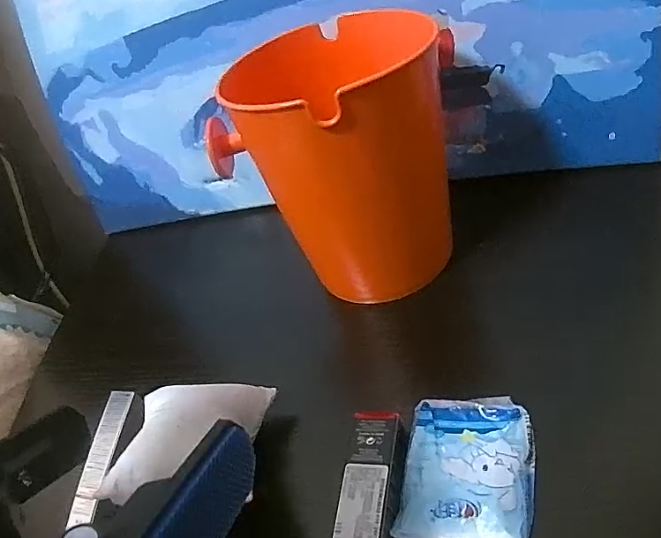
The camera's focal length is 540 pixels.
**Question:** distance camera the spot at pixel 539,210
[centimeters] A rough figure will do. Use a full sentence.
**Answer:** Measured from the camera, the spot at pixel 539,210 is 34 cm away.

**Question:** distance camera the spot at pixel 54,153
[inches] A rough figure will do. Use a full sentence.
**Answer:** Along the camera's viewing axis, the spot at pixel 54,153 is 21 in out.

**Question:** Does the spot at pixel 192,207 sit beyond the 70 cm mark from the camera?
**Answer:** nope

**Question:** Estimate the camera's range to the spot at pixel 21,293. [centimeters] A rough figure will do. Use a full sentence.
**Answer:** The estimated depth of the spot at pixel 21,293 from the camera is 49 cm.

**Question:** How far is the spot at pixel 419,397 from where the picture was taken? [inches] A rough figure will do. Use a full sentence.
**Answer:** The spot at pixel 419,397 lies at roughly 11 in from the camera.

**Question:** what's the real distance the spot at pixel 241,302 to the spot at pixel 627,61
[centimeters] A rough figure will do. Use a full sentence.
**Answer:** distance from the spot at pixel 241,302 to the spot at pixel 627,61 is roughly 31 cm

